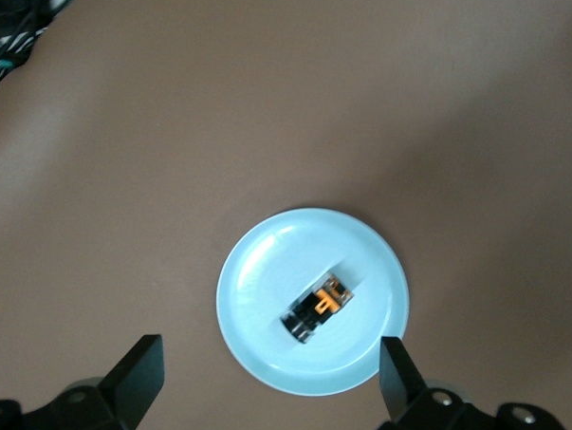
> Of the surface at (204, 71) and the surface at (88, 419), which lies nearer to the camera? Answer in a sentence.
The closer one is the surface at (88, 419).
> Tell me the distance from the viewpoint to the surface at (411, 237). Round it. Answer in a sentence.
Its depth is about 0.36 m.
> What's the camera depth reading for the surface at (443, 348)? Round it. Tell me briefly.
0.36 m from the camera.
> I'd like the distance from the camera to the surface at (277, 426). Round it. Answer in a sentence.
The depth is 0.39 m.
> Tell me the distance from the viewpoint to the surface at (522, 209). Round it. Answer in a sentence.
It's about 0.35 m away.
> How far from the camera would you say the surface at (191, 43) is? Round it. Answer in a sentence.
Its depth is about 0.37 m.
